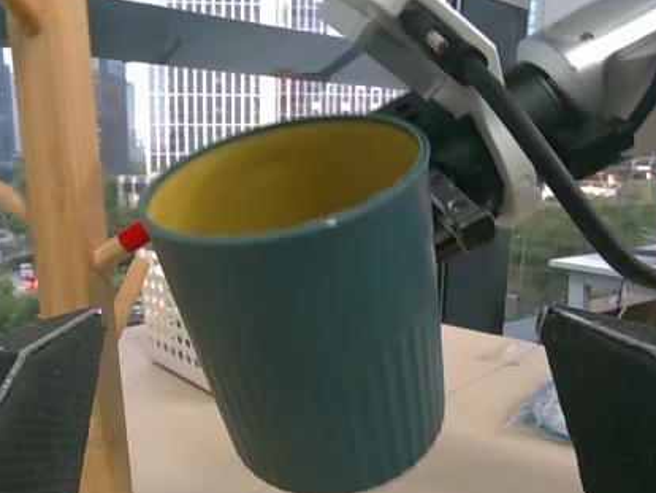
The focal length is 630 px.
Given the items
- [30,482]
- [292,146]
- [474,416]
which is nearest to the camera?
[30,482]

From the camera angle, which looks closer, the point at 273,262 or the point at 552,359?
the point at 552,359

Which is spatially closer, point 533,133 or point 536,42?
point 533,133

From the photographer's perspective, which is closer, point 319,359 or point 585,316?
point 585,316

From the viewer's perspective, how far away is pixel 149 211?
0.593 ft

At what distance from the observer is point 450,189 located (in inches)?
8.84

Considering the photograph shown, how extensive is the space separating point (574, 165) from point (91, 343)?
0.21 m

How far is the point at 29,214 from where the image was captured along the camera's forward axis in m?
0.21

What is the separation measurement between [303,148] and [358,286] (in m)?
0.07

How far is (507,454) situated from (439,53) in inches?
13.51

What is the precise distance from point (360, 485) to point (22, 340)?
136mm

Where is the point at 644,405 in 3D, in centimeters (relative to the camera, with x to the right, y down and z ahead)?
(3.7, 1.9, 7.5)

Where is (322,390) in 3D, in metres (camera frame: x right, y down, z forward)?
(-0.002, 0.039, 0.169)

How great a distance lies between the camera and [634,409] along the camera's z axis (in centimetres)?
7.7

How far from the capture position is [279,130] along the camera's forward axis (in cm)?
20.8

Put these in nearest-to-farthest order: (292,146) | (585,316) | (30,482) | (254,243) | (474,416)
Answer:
1. (30,482)
2. (585,316)
3. (254,243)
4. (292,146)
5. (474,416)

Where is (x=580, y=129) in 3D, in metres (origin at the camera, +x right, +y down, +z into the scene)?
(0.096, -0.045, 0.253)

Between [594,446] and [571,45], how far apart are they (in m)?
0.21

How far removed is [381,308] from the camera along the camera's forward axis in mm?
164

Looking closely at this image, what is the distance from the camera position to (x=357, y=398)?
17.2 cm

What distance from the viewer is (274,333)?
0.523 feet

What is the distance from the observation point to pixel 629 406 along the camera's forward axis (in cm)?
7.8

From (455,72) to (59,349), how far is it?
158 mm
